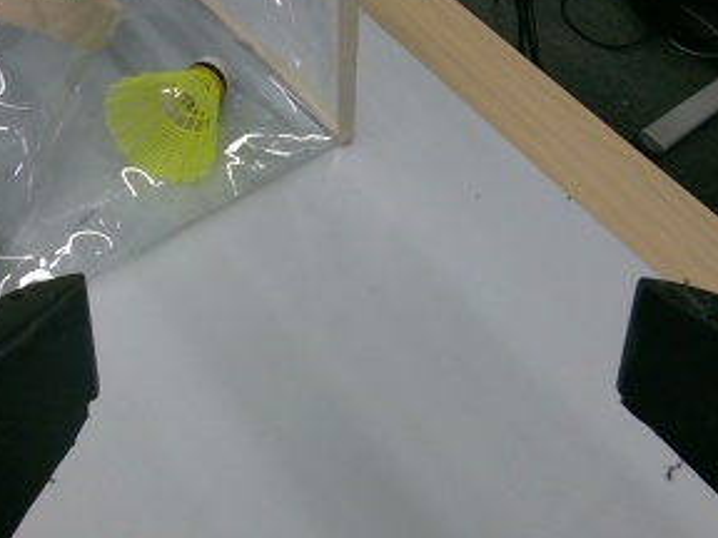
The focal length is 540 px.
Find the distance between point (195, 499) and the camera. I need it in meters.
Somewhere near 0.23 meters.
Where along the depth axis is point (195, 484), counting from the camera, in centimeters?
About 24 centimeters from the camera.
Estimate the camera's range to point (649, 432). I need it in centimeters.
Roughly 29 centimeters from the viewpoint.
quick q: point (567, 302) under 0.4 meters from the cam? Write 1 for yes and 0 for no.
1
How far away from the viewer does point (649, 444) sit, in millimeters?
Point (649, 444) sits about 284 millimeters away.
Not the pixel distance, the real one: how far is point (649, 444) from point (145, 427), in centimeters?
I'd say 25 centimeters.
